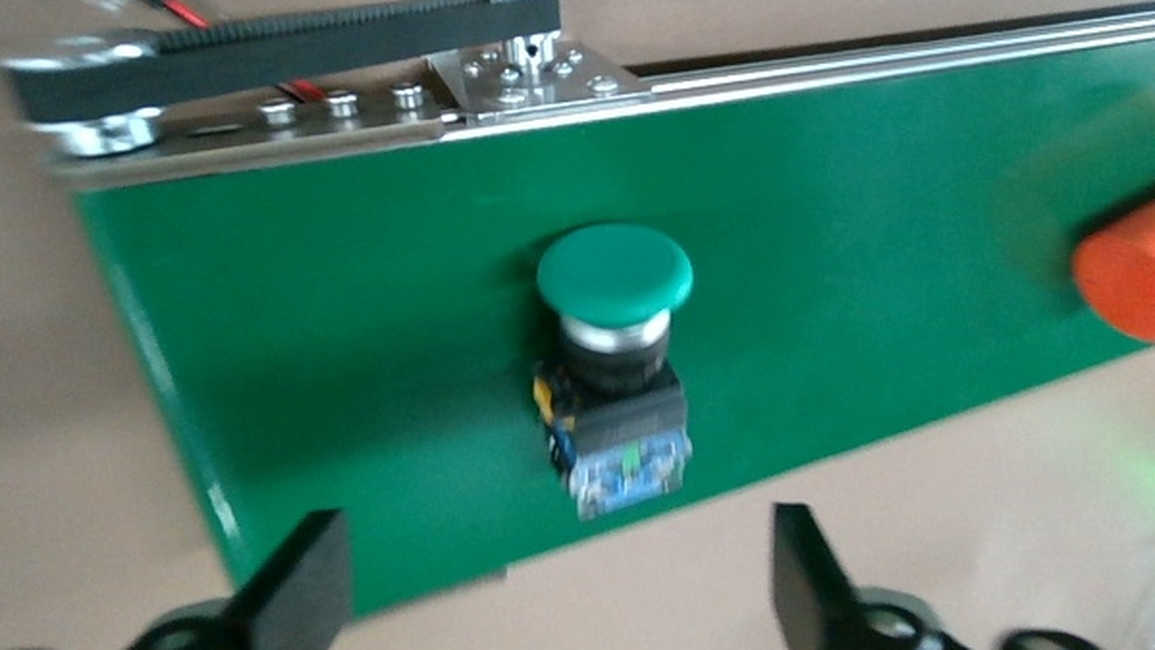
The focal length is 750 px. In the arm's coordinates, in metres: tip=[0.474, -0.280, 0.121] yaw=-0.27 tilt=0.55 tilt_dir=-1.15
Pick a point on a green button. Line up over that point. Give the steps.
Green button: pixel (610, 361)
Where the gripper would land: (502, 380)
Gap right in the picture ≈ 0.025 m
Gap up in the picture ≈ 0.011 m
Picture right, in the arm's axes = (cos(yaw), sin(yaw)) = (cos(-0.27), sin(-0.27)) = (0.964, -0.267)
Picture up, in the arm's axes = (-sin(yaw), cos(yaw)) = (0.267, 0.964)
Move = gap right * picture right + gap up * picture up = 0.025 * (0.964, -0.267) + 0.011 * (0.267, 0.964) = (0.027, 0.004) m
Target = tip + move = (0.474, -0.280) + (0.027, 0.004) = (0.501, -0.276) m
Length of the move = sqrt(0.027^2 + 0.004^2) = 0.027 m
Already lined up (within 0.02 m)? 0.027 >= 0.02, so no
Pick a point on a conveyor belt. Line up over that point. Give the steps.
Conveyor belt: pixel (914, 238)
Where the gripper would land: (502, 380)
Gap right in the picture ≈ 0.140 m
Gap up in the picture ≈ 0.015 m
Picture right, in the arm's axes = (cos(yaw), sin(yaw)) = (cos(-0.27), sin(-0.27)) = (0.964, -0.267)
Picture up, in the arm's axes = (-sin(yaw), cos(yaw)) = (0.267, 0.964)
Move = gap right * picture right + gap up * picture up = 0.140 * (0.964, -0.267) + 0.015 * (0.267, 0.964) = (0.139, -0.023) m
Target = tip + move = (0.474, -0.280) + (0.139, -0.023) = (0.613, -0.303) m
Length of the move = sqrt(0.139^2 + (-0.023)^2) = 0.141 m
Already lined up (within 0.02 m)? 0.141 >= 0.02, so no
